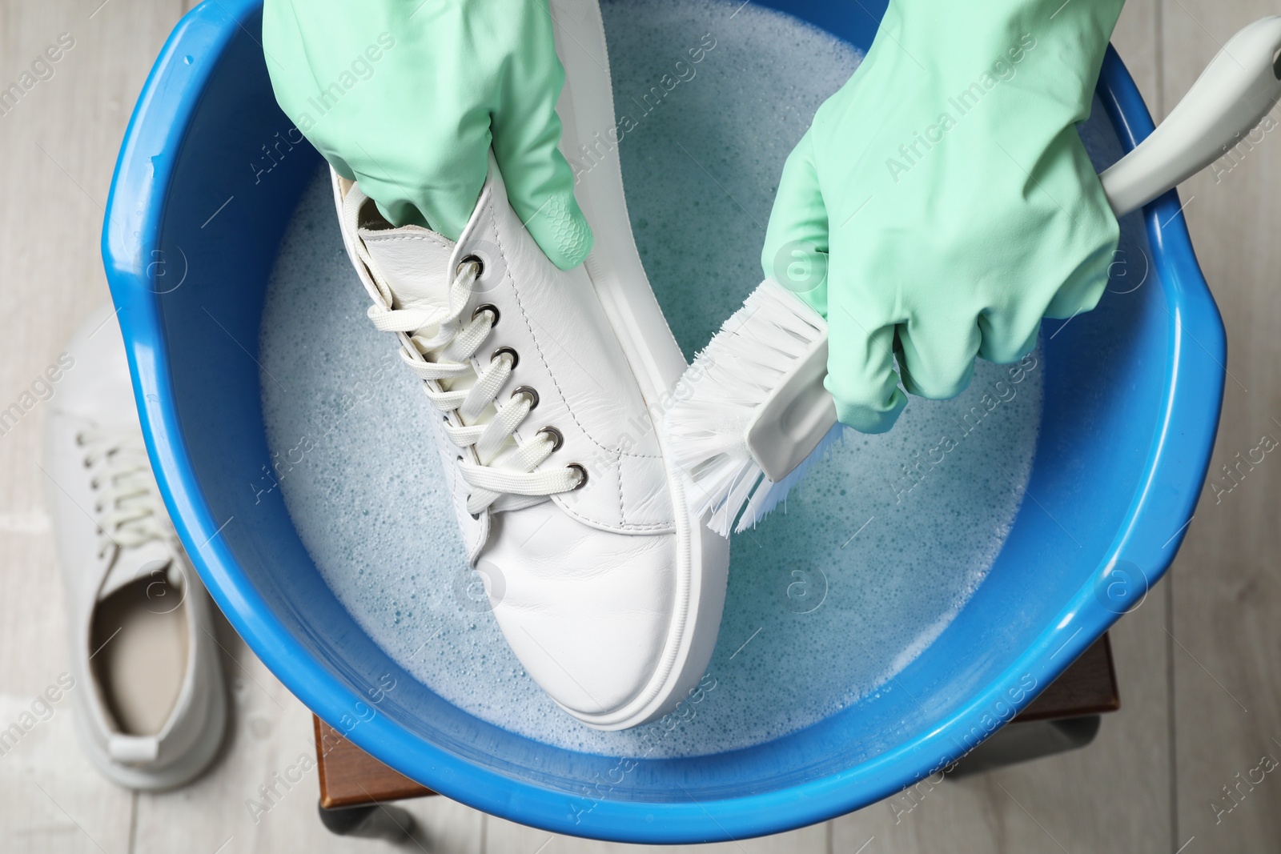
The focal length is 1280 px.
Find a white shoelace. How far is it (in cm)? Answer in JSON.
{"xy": [471, 403], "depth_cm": 51.0}
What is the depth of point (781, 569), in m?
0.562
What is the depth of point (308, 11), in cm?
45.6
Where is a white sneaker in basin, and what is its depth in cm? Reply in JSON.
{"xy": [550, 457], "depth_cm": 51.2}
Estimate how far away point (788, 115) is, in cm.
59.3
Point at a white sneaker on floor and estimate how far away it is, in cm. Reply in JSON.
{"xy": [128, 582], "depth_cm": 67.3}
